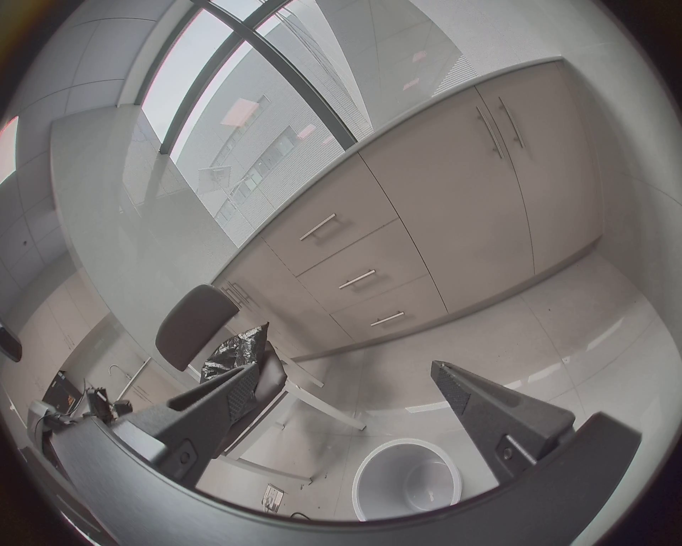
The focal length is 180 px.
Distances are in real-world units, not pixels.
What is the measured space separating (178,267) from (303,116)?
1.17 m

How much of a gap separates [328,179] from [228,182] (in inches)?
39.82

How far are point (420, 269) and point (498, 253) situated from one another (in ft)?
0.90

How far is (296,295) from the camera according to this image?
2.552 feet

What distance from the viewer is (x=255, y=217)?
117.5 centimetres

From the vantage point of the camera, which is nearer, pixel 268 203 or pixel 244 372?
pixel 244 372

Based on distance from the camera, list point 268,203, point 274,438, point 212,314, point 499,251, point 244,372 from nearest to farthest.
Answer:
1. point 244,372
2. point 499,251
3. point 212,314
4. point 274,438
5. point 268,203

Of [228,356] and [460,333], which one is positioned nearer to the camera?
[228,356]

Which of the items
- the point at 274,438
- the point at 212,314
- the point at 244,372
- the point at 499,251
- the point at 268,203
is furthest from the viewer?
the point at 268,203

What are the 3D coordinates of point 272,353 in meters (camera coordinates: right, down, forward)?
(-0.239, 0.282, 0.592)

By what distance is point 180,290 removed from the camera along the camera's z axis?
0.93m

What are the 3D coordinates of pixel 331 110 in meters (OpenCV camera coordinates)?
(-0.045, -0.784, 0.709)

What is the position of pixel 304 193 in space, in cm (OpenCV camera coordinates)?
(-11.1, -24.3, 53.2)

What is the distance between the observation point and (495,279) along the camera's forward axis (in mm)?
537

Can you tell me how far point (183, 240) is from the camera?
40.86 inches

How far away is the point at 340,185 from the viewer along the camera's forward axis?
49.7 centimetres

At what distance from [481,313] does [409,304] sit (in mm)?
347

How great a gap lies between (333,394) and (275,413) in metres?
0.48

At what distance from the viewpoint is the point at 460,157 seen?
1.248 feet

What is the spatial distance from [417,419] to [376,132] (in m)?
0.90

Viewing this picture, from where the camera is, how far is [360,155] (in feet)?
1.45

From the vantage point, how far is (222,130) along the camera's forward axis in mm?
872

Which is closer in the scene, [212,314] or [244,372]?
[244,372]
